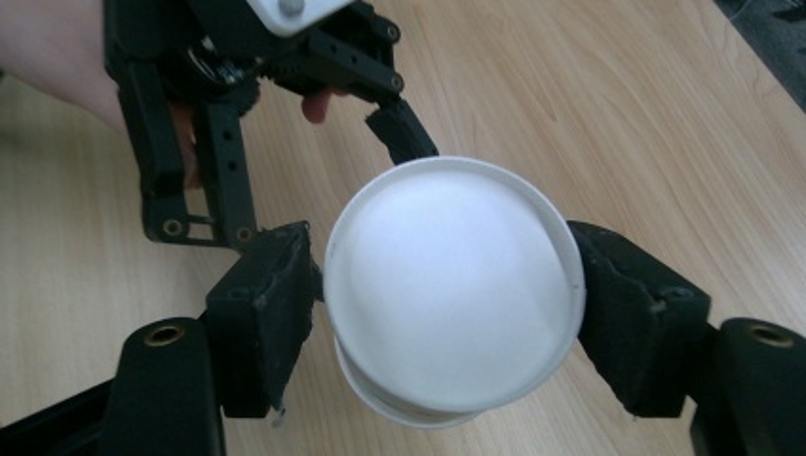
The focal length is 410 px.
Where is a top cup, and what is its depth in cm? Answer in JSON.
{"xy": [455, 280], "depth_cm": 8.5}
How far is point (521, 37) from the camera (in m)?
0.340
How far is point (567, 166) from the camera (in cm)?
30.0
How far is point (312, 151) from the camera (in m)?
0.299
